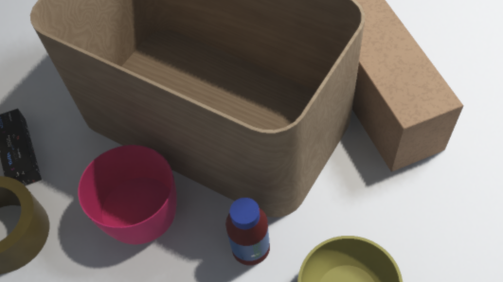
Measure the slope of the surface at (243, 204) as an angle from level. 0 deg.
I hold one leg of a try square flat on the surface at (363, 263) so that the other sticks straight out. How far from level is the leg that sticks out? 49 deg.
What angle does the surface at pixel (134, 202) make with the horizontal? 0 deg.
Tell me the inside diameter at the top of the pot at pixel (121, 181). 10.3 cm.
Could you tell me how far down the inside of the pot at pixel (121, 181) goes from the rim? 6.0 cm.
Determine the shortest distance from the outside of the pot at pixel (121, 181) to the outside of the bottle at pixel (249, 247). 6.9 cm.
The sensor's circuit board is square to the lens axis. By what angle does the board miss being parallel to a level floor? 34 deg.
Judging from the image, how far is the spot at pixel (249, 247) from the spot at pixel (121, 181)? 20.1 cm.
